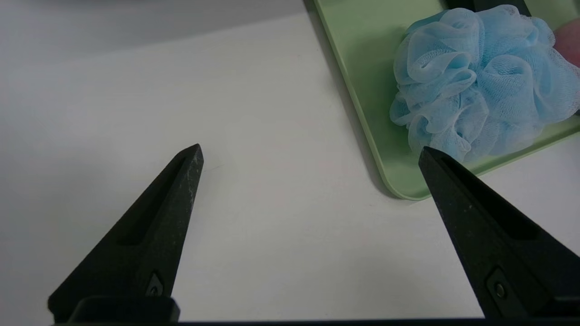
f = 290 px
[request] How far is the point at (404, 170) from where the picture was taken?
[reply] 29.8 centimeters.
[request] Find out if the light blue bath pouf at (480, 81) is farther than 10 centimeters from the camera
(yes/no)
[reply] Yes.
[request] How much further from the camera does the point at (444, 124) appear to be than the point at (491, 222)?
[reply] 14.7 centimeters.
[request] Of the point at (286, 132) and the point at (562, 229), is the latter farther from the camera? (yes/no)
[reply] Yes.
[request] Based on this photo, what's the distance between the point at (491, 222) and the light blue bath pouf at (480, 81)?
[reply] 18.3 centimeters.
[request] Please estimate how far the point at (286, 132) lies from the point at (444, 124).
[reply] 13.6 centimeters.
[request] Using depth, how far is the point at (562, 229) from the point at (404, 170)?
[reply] 20.7 centimeters.
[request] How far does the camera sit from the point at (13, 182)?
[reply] 22.6 centimeters.
